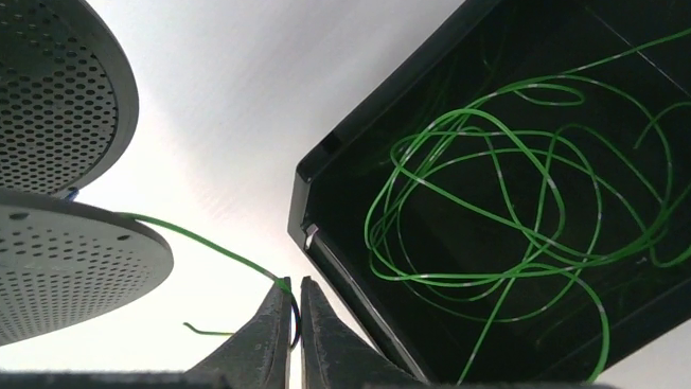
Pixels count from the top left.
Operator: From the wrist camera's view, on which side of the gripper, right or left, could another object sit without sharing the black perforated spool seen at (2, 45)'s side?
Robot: Right
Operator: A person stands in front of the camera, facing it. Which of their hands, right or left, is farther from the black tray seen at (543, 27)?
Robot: Right
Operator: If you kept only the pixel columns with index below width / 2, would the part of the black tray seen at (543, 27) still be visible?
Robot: No
